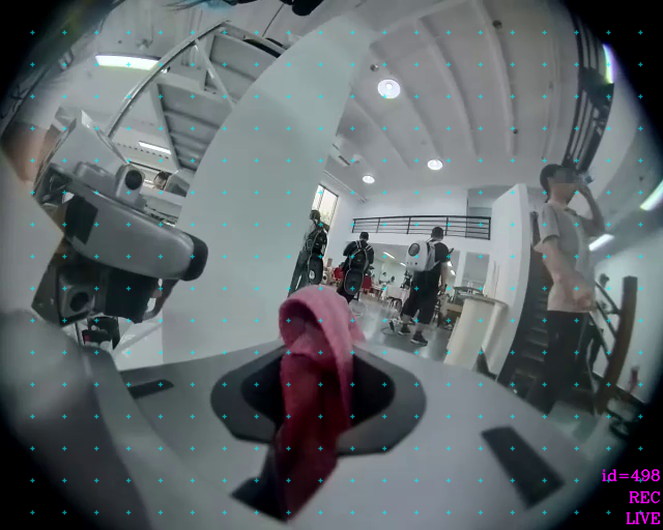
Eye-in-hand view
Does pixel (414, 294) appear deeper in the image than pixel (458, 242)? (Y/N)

N

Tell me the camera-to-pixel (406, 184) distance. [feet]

about 20.4 feet

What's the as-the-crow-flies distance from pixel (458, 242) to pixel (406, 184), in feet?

about 11.6 feet

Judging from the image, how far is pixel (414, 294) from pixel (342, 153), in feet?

about 20.0 feet

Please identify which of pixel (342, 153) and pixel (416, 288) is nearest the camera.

pixel (416, 288)

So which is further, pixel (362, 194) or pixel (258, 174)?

pixel (362, 194)

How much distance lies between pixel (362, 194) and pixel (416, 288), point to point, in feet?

about 22.7 feet

